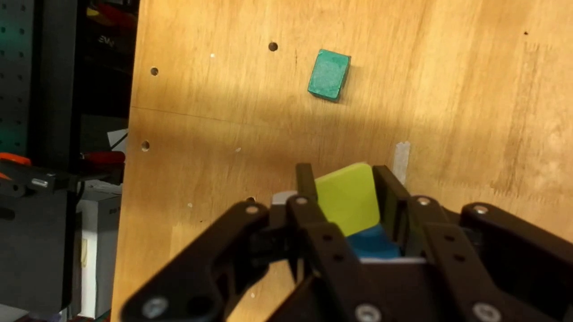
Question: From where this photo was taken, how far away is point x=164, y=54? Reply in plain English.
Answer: Point x=164, y=54 appears at a camera distance of 35.0 centimeters.

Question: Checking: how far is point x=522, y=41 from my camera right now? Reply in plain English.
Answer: In camera coordinates, point x=522, y=41 has a depth of 28.7 centimeters.

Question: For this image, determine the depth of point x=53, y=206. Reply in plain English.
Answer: Point x=53, y=206 lies at roughly 39.2 centimeters from the camera.

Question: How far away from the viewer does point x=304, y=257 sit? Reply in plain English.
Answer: Along the camera's viewing axis, point x=304, y=257 is 10.1 centimeters out.

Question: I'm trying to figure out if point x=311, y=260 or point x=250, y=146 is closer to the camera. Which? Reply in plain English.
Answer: Weighing point x=311, y=260 against point x=250, y=146 for camera distance, the nearer is point x=311, y=260.

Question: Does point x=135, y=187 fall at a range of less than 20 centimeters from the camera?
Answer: no

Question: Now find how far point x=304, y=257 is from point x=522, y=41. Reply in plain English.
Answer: The Euclidean distance from point x=522, y=41 to point x=304, y=257 measures 30.5 centimeters.

